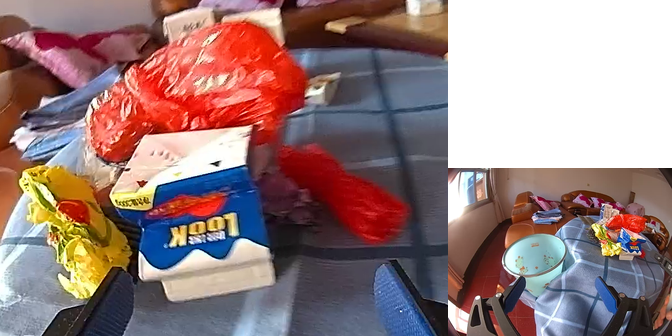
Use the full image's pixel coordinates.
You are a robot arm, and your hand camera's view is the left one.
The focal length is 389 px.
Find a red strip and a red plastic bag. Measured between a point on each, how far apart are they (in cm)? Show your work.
Red strip: pixel (346, 198), depth ≈ 24.6 cm
Red plastic bag: pixel (205, 89), depth ≈ 22.6 cm
Difference in the image plane ≈ 11.1 cm
Depth difference = 24.6 - 22.6 = 2.0 cm
Straight-line distance = √(difference in the image plane² + depth difference²) = √(11.1² + 2.0²) = 11.3 cm
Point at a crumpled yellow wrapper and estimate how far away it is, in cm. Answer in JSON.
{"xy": [75, 233], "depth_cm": 22.5}
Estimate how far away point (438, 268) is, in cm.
20.7
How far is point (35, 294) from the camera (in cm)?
23.0
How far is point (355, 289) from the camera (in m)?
0.209
